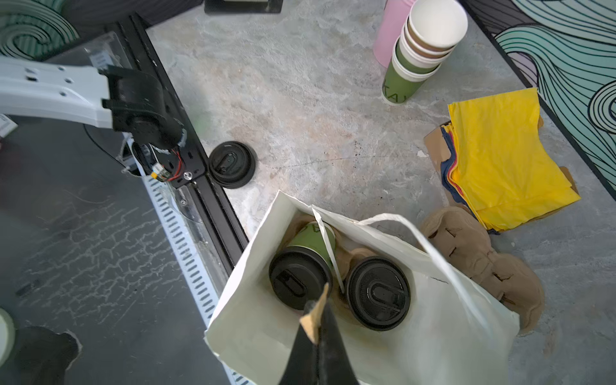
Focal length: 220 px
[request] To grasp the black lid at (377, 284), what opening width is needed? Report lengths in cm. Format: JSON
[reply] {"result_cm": 8.4}
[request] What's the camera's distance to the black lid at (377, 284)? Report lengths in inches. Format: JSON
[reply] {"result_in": 11.8}
